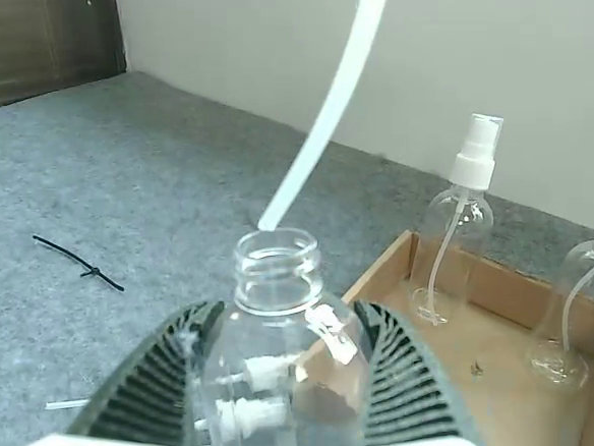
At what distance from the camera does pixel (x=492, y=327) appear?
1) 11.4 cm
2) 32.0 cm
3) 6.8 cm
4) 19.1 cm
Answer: 2
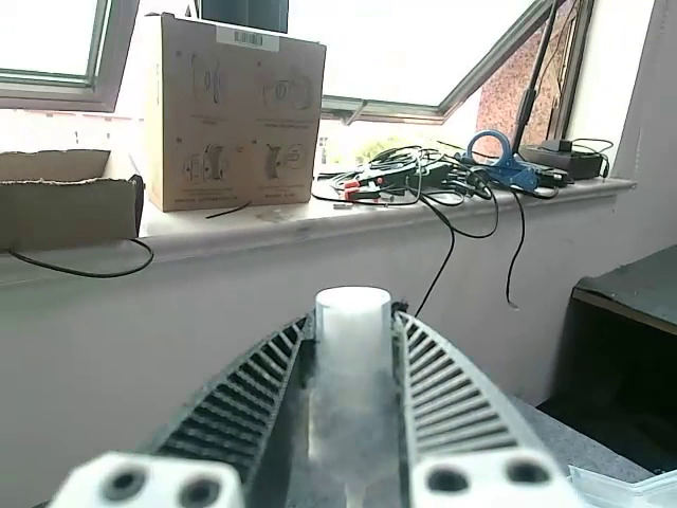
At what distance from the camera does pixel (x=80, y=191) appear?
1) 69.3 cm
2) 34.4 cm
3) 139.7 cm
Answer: 2
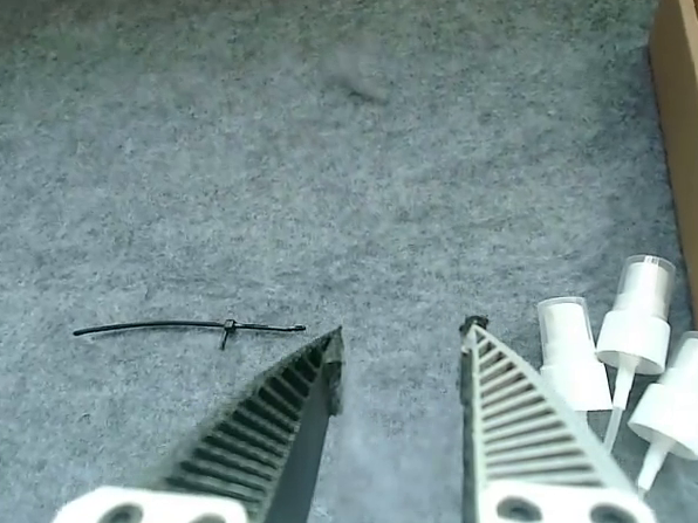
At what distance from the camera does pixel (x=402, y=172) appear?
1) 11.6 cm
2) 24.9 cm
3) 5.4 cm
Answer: 2
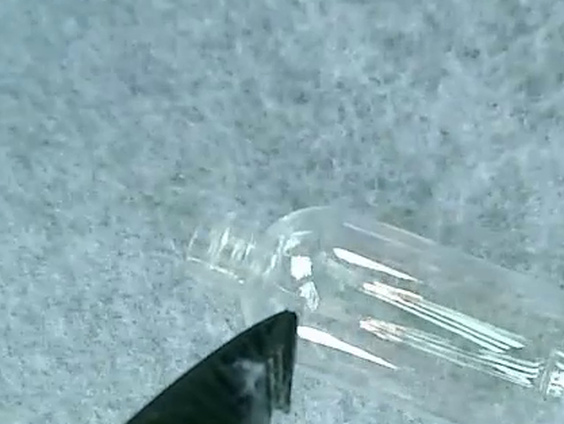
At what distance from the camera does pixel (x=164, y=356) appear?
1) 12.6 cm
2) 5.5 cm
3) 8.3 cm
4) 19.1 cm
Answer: 4
